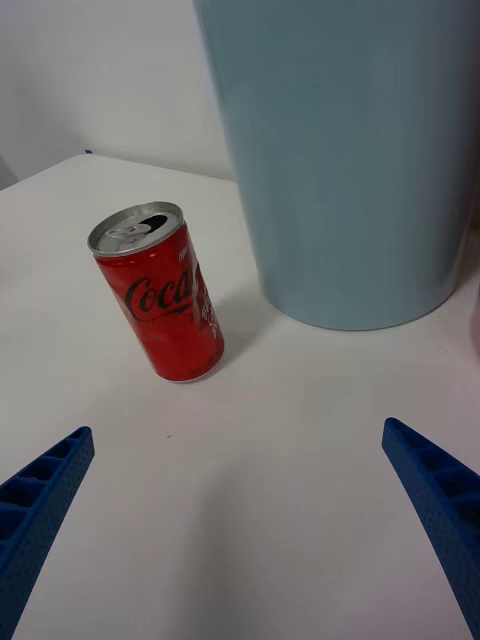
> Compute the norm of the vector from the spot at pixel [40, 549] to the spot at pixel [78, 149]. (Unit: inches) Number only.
31.9
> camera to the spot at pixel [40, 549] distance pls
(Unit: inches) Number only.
3.9
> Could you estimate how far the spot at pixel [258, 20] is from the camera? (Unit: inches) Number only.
6.2
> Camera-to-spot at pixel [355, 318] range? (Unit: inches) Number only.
9.9
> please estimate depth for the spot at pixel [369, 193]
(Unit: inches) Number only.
7.6
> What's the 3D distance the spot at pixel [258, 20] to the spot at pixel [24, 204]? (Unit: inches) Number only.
21.3
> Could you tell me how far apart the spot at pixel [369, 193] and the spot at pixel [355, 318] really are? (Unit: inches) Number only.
3.3
